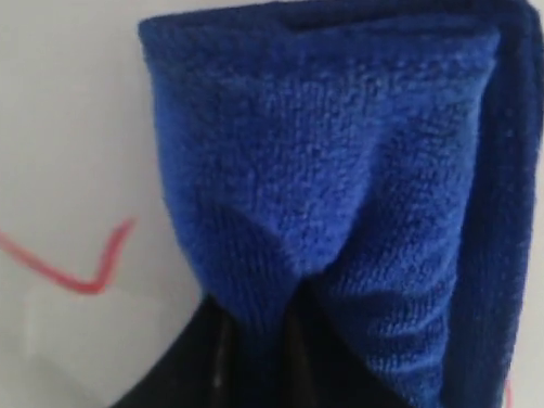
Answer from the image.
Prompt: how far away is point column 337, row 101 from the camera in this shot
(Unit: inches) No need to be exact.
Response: 4 in

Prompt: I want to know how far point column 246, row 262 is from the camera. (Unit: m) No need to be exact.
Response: 0.11 m

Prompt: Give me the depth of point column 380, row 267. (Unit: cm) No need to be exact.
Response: 12 cm

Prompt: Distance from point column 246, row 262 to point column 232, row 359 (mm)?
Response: 19 mm

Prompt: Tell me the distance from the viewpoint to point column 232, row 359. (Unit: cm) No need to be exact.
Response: 10 cm

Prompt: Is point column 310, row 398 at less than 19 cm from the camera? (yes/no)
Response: Yes

